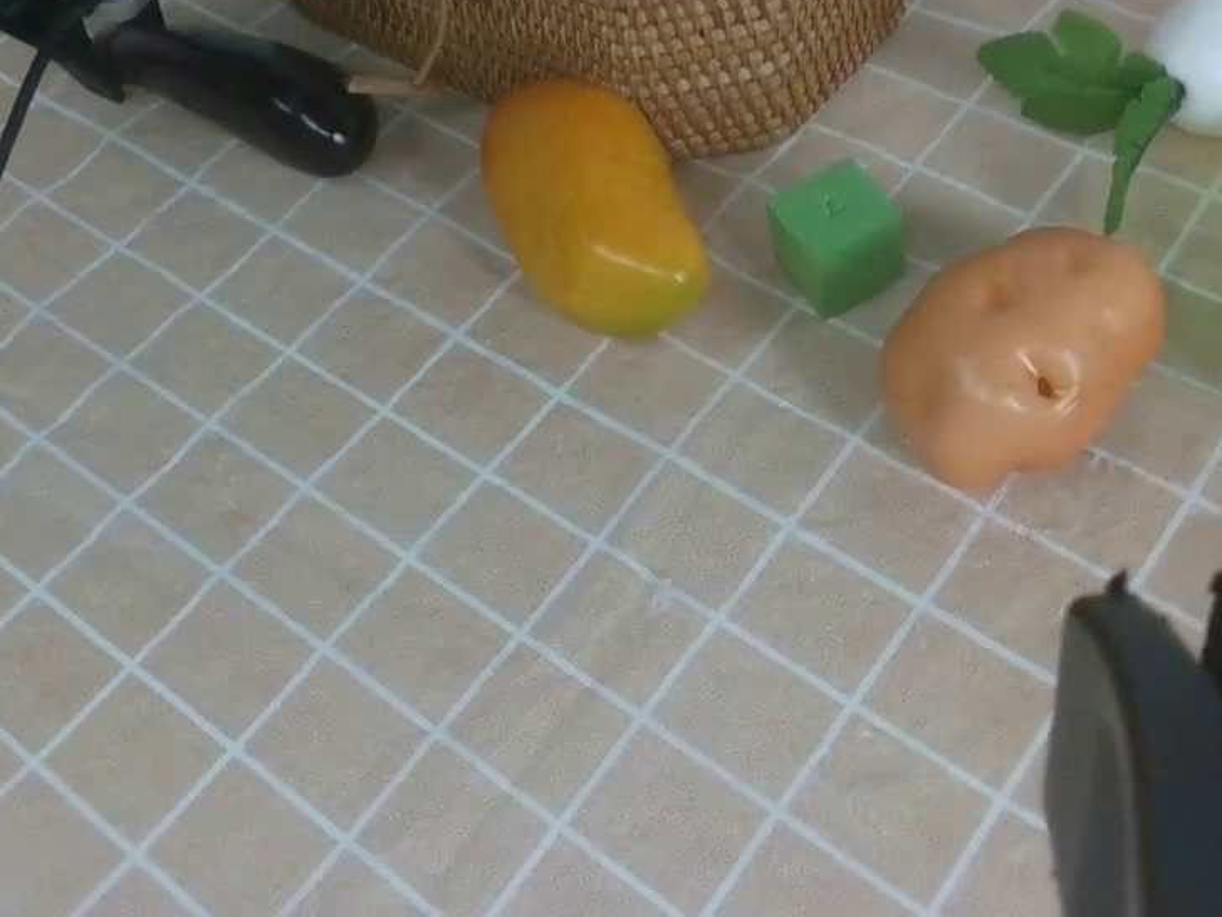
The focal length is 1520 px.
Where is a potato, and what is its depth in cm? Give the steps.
Position in the image: (1021, 355)
Opposite edges: (891, 418), (1164, 292)
Apparent size = √((1164 - 891)² + (418 - 292)²) = 301 px
True size ≈ 9.0 cm
Distance from the camera = focal length × true size / apparent size = 1520 × 9.0 / 301 = 45.4 cm
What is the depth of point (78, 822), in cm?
45.7
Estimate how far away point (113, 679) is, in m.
0.486
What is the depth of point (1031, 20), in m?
0.616
